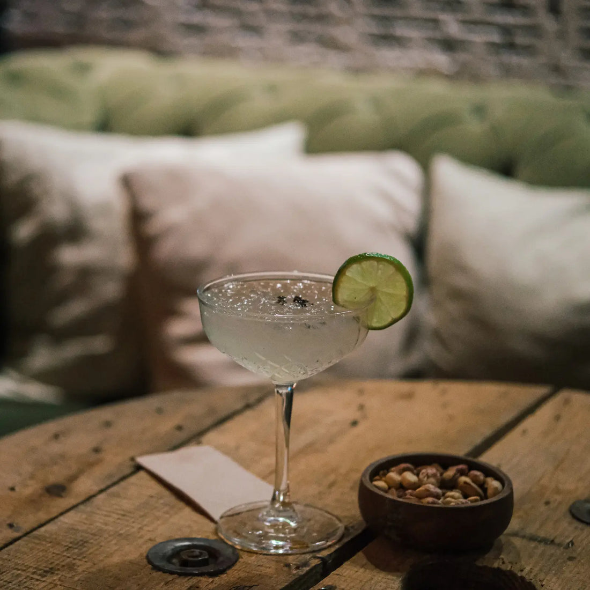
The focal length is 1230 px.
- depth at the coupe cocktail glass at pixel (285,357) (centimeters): 79
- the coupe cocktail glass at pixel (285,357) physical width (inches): 4
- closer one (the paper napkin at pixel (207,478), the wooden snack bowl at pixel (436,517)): wooden snack bowl
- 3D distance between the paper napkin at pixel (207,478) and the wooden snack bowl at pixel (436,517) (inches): 8
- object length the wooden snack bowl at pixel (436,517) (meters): 0.10
